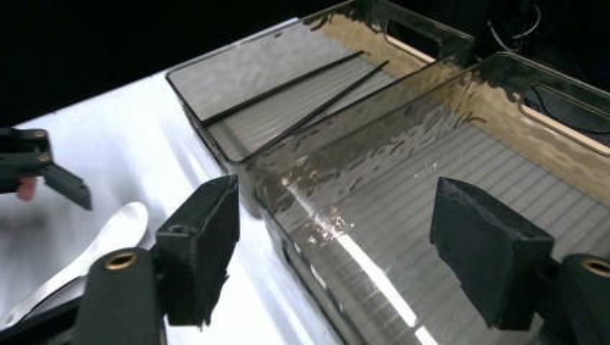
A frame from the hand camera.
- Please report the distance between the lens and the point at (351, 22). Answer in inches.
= 15.5
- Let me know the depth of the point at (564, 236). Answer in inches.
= 9.4
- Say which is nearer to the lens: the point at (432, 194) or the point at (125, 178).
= point at (432, 194)
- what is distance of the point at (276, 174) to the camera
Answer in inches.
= 8.2
